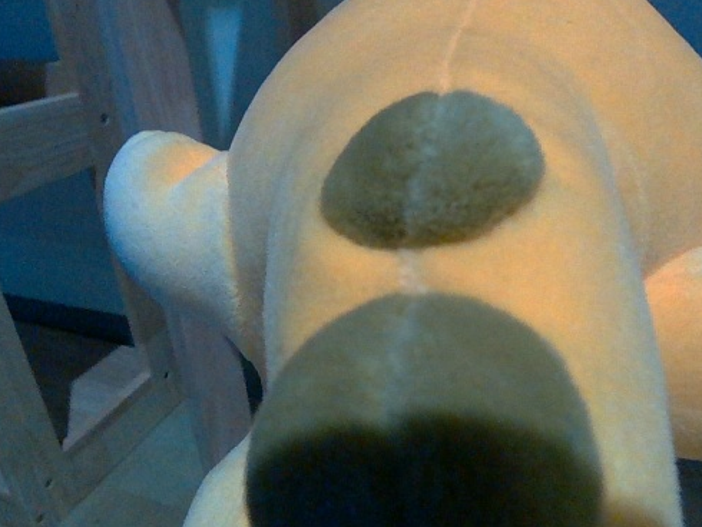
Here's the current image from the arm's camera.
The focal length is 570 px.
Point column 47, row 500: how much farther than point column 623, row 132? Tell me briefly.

Around 610 mm, I think.

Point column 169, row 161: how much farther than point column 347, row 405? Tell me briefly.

Around 78 mm, I think.

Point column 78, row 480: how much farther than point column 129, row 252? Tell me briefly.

Around 598 mm, I think.

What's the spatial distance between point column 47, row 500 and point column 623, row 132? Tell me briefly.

Approximately 799 mm.

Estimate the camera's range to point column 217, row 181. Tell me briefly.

Looks like 119 mm.

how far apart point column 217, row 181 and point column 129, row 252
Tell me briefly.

About 28 mm apart.

